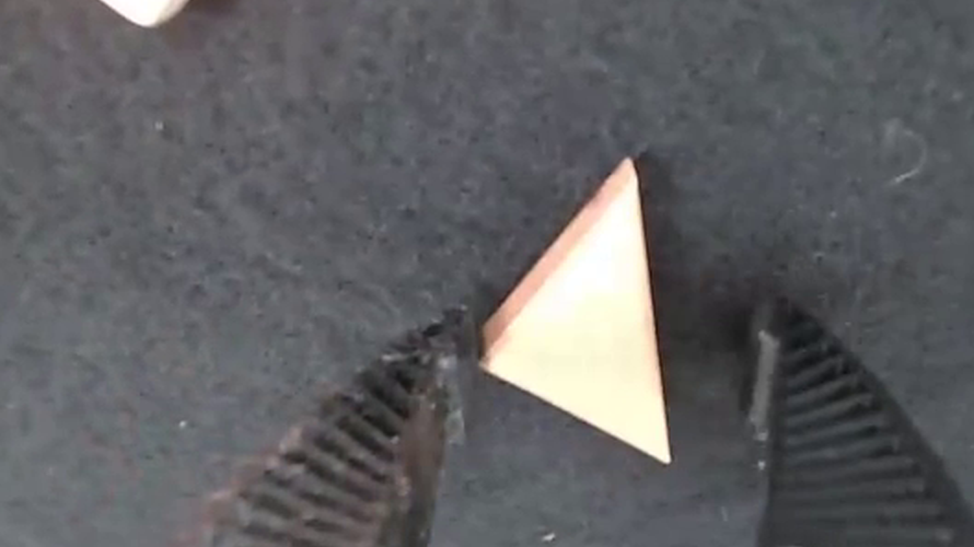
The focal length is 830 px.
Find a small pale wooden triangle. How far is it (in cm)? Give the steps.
Position in the image: (590, 326)
Edges: (483, 330), (653, 310)
Size in the image = √((653 - 483)² + (330 - 310)²) = 171 px
Real size ≈ 2.5 cm
Distance from the camera = focal length · real size / size in the image = 830 · 2.5 / 171 = 12.1 cm
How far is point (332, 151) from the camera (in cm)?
11.1
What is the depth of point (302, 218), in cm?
11.6
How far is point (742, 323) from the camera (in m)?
0.121
